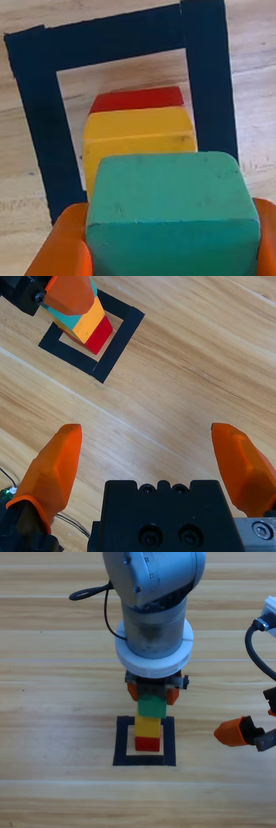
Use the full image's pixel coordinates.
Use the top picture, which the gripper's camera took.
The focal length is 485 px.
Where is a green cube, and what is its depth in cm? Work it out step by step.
Position in the image: (173, 228)
Opposite edges: (91, 251), (259, 246)
Apparent span = √((259 - 91)² + (251 - 246)²) = 168 px
Real span ≈ 4.0 cm
Distance = focal length × real span / apparent span = 485 × 4.0 / 168 = 11.5 cm
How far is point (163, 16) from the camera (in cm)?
22.0
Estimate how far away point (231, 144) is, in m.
0.243
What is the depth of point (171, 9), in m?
0.219
